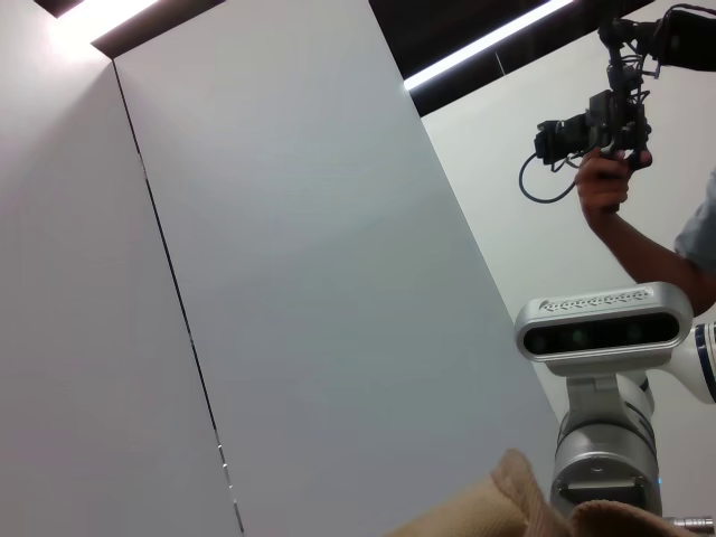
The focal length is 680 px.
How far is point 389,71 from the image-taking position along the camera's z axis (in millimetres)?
941

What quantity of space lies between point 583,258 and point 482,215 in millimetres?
433

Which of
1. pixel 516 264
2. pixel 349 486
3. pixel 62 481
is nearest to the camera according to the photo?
pixel 62 481

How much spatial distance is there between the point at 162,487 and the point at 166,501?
0.016m

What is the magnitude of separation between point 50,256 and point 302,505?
0.418 metres

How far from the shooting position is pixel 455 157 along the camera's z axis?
9.625 feet

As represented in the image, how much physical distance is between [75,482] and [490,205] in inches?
92.56

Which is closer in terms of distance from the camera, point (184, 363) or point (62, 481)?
point (62, 481)

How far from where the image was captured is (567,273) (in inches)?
103.37

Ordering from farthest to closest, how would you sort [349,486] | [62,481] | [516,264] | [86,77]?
[516,264] → [86,77] → [349,486] → [62,481]

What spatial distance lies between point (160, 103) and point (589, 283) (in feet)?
6.502

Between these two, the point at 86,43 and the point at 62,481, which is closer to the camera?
the point at 62,481

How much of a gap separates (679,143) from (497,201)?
2.264ft

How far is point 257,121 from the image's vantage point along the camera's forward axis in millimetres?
977

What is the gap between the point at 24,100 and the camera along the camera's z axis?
0.829 meters

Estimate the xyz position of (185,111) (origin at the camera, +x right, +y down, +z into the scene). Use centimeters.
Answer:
(-24.6, -23.8, 101.7)

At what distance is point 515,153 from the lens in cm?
284.0

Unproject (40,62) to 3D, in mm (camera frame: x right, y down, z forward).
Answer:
(-403, -273, 895)

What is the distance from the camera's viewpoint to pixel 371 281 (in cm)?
87.9

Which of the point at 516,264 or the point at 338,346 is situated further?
the point at 516,264

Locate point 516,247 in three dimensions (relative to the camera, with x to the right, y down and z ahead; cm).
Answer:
(65.9, -9.5, 271.6)

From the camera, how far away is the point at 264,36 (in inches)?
39.63

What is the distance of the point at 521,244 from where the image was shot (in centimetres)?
271.3
